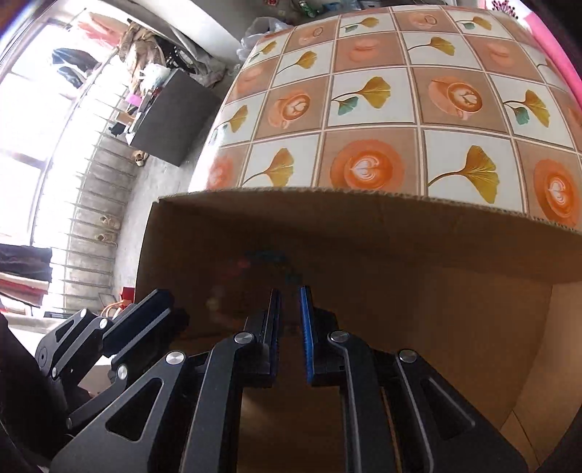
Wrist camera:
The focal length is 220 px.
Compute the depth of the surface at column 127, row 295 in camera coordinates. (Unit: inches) 39.5 inches
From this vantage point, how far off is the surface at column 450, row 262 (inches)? 4.5 inches
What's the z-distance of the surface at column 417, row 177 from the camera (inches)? 5.7 inches
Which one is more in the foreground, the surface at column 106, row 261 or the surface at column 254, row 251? the surface at column 254, row 251
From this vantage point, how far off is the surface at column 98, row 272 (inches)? 64.8 inches
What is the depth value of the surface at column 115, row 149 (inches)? 62.7 inches
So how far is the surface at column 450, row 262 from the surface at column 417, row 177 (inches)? 2.7 inches
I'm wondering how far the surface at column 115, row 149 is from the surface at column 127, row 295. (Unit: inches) 62.0 inches
